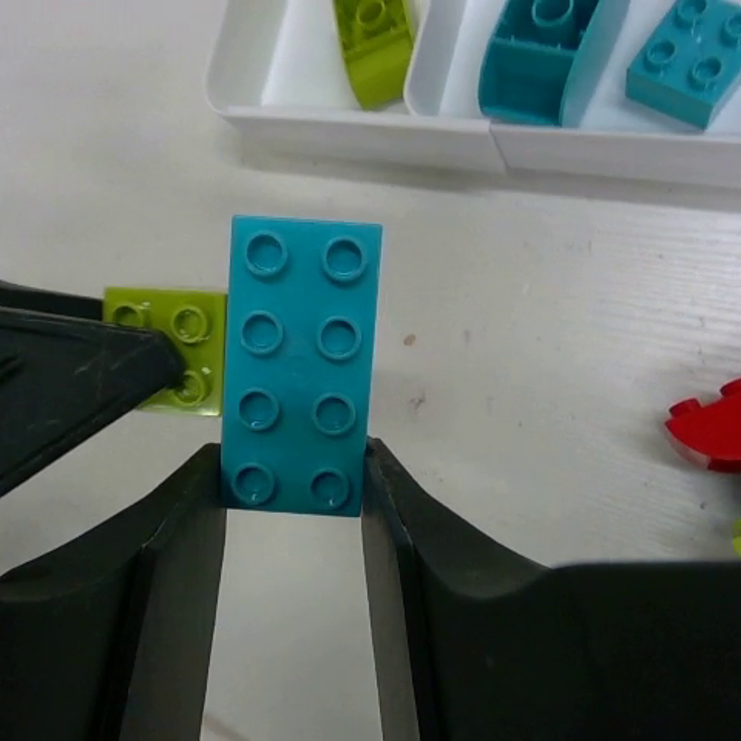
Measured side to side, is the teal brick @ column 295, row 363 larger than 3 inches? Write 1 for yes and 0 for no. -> 0
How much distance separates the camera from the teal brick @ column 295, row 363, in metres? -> 0.126
